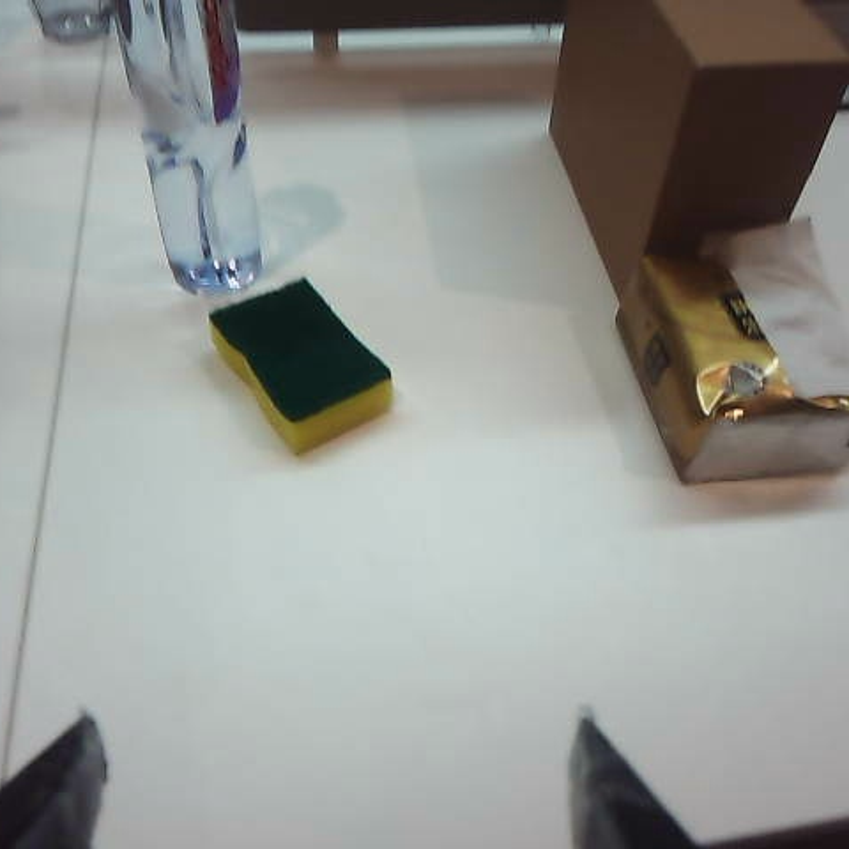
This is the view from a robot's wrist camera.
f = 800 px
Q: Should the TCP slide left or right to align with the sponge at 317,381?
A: left
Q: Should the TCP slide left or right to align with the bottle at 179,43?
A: left
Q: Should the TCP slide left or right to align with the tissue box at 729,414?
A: right
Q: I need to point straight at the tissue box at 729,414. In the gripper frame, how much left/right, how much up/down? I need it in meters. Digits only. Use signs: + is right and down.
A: (0.173, 0.121)
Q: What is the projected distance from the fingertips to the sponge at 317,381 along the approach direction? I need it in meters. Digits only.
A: 0.354
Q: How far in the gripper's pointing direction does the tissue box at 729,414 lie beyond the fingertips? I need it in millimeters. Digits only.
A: 312
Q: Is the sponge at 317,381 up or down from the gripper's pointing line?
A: down
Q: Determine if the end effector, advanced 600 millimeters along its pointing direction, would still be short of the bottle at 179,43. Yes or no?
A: No.
